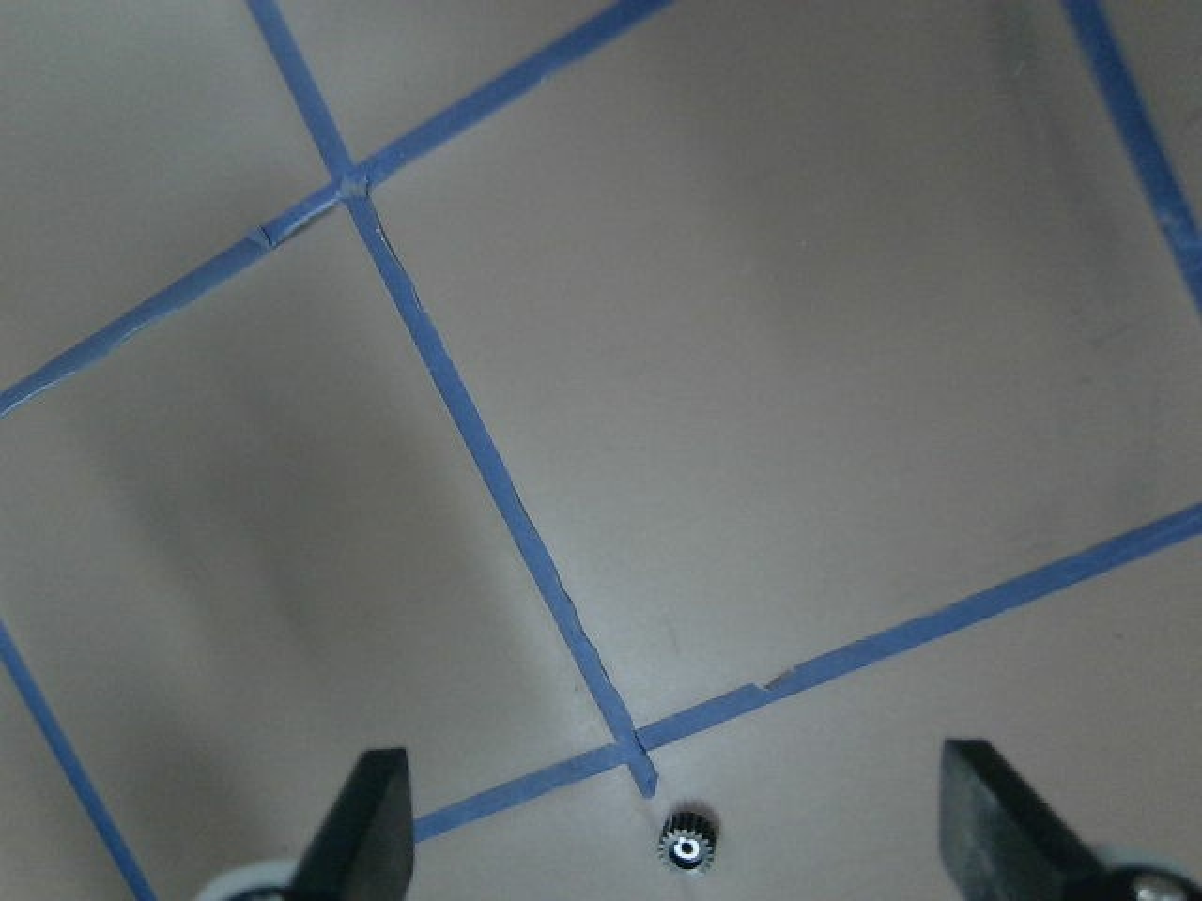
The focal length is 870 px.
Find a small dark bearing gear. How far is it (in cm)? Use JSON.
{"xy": [686, 836], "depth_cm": 34.0}
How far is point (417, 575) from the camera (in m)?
0.35
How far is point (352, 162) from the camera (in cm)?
32.5
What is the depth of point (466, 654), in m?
0.35
